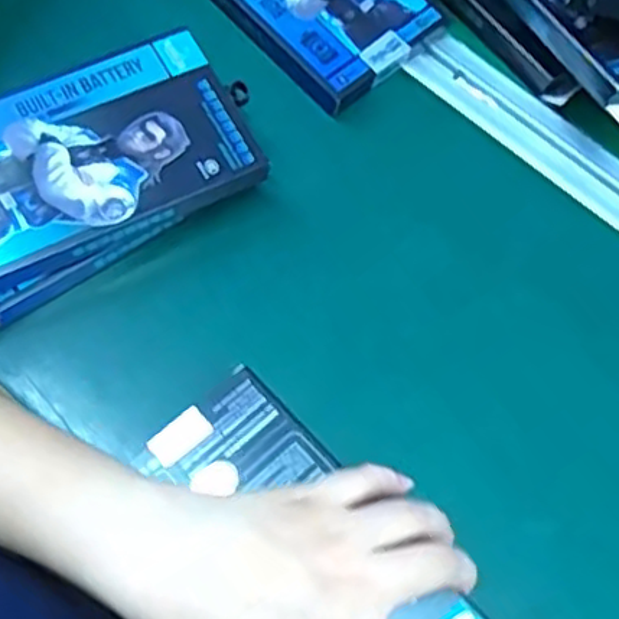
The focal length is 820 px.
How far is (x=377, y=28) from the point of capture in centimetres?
49.0

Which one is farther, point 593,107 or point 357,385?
point 593,107

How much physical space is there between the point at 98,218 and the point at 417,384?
186 mm

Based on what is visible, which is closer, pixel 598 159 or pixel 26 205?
pixel 26 205

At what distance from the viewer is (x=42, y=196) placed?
39.2 cm

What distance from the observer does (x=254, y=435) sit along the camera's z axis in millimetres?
383

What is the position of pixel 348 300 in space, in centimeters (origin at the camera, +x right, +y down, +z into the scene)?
(2.0, -0.4, 44.7)

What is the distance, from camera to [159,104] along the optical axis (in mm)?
423

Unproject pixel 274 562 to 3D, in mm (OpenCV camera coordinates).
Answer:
(-13, 97, 314)

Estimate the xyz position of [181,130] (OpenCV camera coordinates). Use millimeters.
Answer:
(-66, -92, 419)

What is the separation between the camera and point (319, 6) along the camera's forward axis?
0.488m

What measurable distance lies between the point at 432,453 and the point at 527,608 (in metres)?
0.084

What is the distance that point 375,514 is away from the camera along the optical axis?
0.353 meters

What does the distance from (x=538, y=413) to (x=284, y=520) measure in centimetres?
17.8

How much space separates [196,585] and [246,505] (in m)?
0.038

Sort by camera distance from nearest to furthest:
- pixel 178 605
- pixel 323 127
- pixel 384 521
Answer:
1. pixel 178 605
2. pixel 384 521
3. pixel 323 127

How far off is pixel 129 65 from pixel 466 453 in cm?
26.7

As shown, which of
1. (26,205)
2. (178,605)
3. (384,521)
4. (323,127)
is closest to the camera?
(178,605)

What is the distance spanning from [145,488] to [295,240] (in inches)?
7.31

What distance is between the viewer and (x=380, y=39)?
485 mm

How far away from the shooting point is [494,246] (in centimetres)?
47.6

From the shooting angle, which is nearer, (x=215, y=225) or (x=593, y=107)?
(x=215, y=225)

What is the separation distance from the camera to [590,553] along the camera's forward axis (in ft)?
1.369
